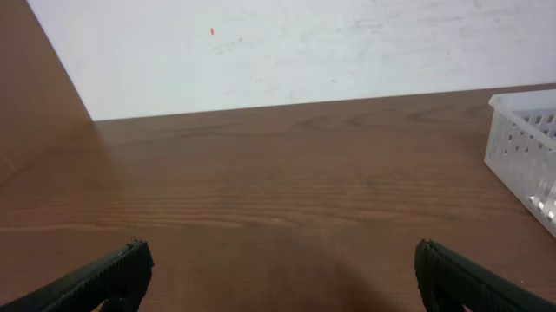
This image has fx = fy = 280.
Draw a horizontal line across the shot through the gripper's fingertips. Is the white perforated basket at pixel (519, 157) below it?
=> No.
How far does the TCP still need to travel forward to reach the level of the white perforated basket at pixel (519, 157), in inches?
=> 7.7 in in the pointing direction.
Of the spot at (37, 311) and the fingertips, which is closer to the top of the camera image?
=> The fingertips are closer to the top edge than the spot at (37, 311).
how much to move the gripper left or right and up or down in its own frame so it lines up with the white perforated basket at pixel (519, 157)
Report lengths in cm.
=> It's 25.5 cm to the right and 5.9 cm down.
